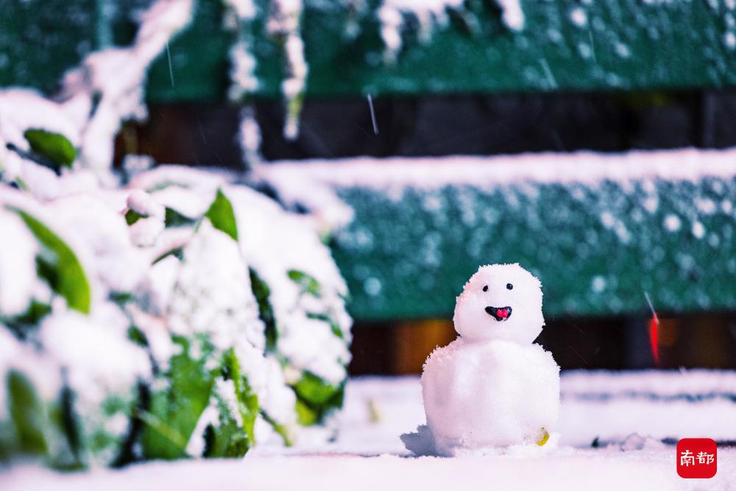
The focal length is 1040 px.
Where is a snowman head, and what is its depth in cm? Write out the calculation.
Pixel: (500, 305)
Endpoints: (455, 314), (541, 297)
Size in pixels = sqrt((541 - 455)^2 + (314 - 297)^2) = 88 px
Real size: about 5.6 cm
Distance from the camera = focal length * real size / size in pixels = 1040 * 5.6 / 88 = 66.2 cm
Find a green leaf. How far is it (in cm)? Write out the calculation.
Pixel: (178, 403)
Endpoints: (156, 458), (202, 340)
Size in pixels = sqrt((202 - 156)^2 + (458 - 340)^2) = 127 px
Real size: about 7.4 cm
Distance from the camera = focal length * real size / size in pixels = 1040 * 7.4 / 127 = 60.6 cm
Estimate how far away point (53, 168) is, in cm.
75.9
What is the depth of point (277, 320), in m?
0.749
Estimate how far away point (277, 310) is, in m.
0.748
